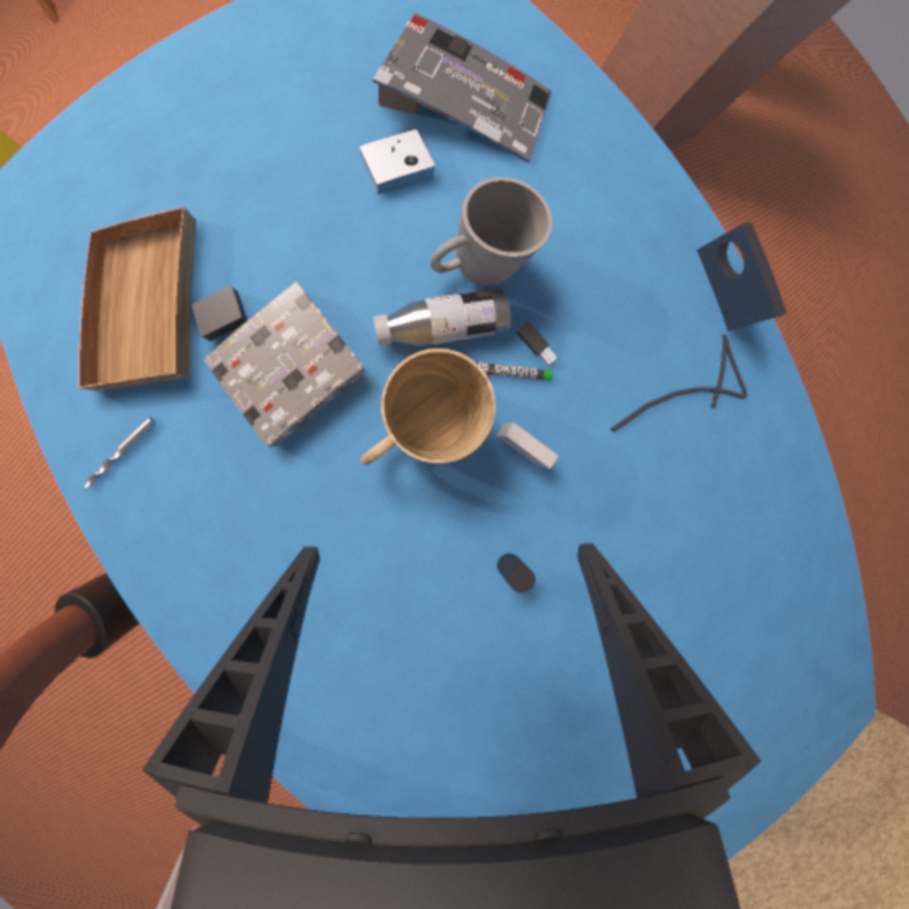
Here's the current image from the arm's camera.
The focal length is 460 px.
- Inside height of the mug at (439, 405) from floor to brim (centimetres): 11
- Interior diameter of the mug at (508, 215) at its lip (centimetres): 8
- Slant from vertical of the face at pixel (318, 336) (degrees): 90
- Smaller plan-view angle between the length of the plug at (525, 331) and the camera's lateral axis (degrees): 47
